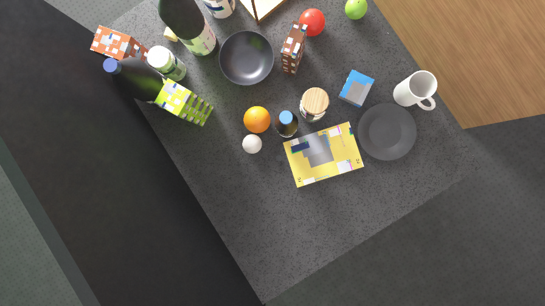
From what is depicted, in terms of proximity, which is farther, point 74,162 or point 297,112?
point 297,112

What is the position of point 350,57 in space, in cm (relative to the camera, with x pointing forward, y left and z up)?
(89.6, -23.1, 28.5)

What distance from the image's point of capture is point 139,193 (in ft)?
2.055

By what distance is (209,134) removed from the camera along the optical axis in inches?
35.99

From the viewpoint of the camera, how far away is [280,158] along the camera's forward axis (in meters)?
0.878

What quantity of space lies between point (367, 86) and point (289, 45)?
27.3 cm

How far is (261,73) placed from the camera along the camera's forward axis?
0.897 m

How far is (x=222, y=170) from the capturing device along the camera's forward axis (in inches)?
35.77

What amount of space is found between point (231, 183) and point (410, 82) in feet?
1.977

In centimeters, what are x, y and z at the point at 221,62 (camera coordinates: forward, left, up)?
(88.0, 15.0, 26.6)

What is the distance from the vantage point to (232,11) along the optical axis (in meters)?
0.907

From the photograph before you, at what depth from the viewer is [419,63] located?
1466 mm

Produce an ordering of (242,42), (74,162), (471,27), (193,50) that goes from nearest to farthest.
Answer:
(74,162), (193,50), (242,42), (471,27)

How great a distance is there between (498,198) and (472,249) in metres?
0.276

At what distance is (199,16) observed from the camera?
0.724 m

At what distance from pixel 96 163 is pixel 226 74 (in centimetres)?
45.4

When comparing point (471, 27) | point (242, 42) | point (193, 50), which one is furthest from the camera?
point (471, 27)

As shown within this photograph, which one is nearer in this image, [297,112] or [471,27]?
[297,112]

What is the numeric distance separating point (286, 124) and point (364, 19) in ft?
1.537

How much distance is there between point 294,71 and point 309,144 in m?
0.214

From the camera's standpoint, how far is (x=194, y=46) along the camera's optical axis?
31.90 inches

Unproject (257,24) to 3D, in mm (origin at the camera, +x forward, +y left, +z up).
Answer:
(910, 45, 389)
